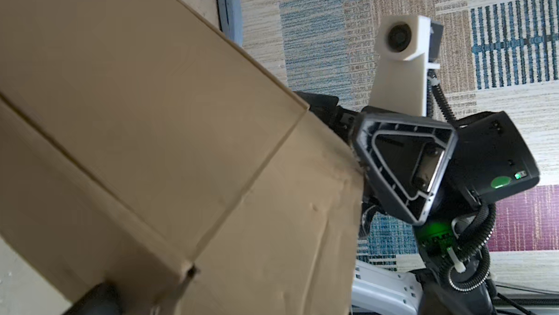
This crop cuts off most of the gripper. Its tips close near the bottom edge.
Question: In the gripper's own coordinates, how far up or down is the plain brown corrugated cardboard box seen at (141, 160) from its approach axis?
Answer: Up 3.4 cm.

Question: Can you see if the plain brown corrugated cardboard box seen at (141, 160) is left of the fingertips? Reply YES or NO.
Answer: YES.

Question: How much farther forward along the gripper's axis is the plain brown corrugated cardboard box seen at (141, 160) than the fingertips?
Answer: Around 2.2 cm.

